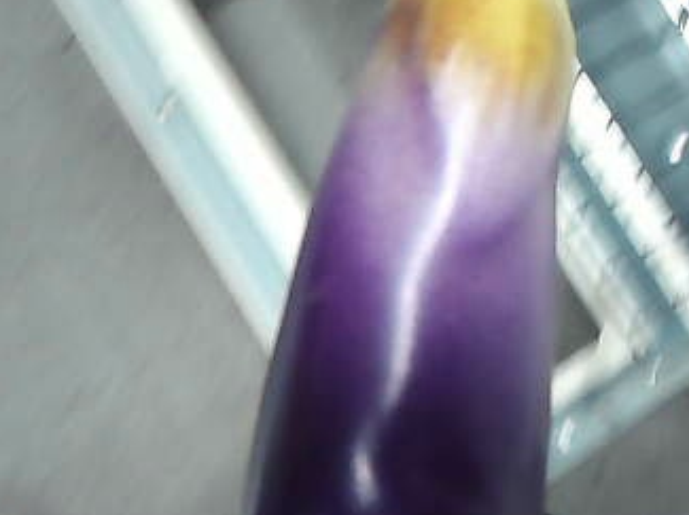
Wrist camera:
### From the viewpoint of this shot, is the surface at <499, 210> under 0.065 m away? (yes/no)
no

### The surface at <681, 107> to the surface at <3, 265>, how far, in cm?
about 29.8 cm

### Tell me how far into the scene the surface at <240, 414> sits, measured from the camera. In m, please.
about 0.402 m

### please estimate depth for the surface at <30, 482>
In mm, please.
about 378 mm

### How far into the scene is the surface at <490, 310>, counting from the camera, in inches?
about 3.9 in

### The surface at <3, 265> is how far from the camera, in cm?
about 40.0 cm

